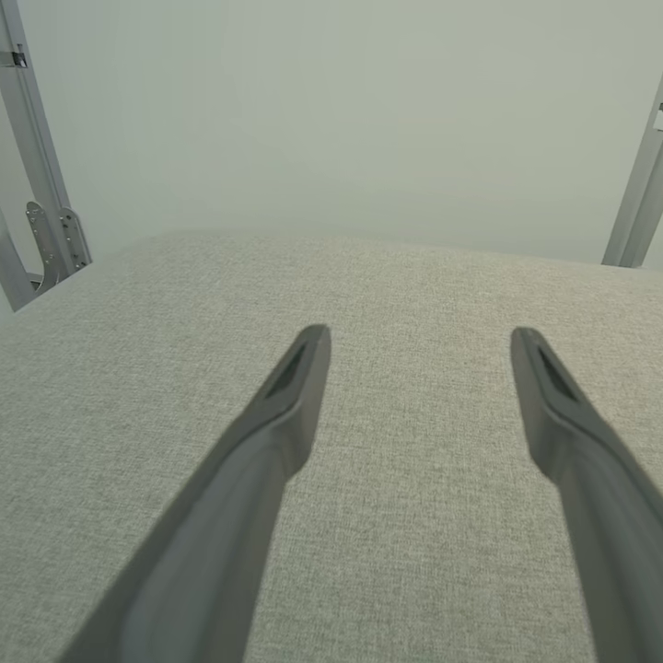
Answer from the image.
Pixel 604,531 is 13.3 cm above the table.
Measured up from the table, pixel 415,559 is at 0.0 cm.
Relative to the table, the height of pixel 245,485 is 13.2 cm.
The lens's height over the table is 19.4 cm.
